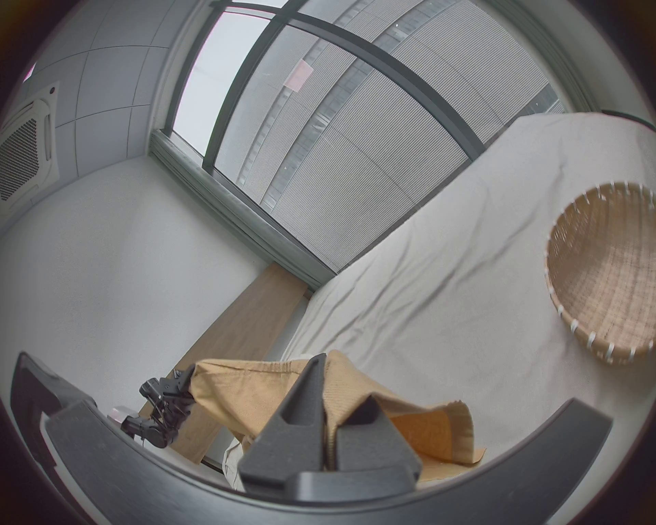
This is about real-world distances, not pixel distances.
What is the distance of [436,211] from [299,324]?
1209 millimetres

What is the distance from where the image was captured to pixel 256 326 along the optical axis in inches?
44.59

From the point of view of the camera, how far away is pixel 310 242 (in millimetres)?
1575

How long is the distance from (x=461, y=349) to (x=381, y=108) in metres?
1.280

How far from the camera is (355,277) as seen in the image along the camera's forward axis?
1.056 meters

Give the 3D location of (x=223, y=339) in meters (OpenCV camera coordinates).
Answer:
(-0.649, 0.475, 0.953)

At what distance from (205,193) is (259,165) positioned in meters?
0.559

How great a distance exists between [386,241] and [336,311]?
0.522m

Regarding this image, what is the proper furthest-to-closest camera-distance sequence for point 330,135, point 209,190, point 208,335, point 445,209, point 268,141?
point 209,190, point 268,141, point 330,135, point 208,335, point 445,209

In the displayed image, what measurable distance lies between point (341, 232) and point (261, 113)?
3.796 feet

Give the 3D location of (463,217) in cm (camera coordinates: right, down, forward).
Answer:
(49.5, -16.6, 53.7)

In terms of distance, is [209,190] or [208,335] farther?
[209,190]

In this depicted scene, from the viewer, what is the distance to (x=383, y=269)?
2.707 ft

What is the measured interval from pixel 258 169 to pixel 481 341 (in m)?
1.696

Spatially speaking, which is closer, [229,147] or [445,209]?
[445,209]

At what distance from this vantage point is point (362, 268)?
1086 millimetres

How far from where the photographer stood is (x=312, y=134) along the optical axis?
108.1 centimetres

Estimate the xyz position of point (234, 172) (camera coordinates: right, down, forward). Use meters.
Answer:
(-0.867, -0.849, 1.427)

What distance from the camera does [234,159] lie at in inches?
53.30

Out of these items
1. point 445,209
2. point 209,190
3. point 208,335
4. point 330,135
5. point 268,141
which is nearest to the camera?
point 445,209

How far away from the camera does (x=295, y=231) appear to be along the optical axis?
157.1 centimetres

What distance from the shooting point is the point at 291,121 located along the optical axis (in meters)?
1.058
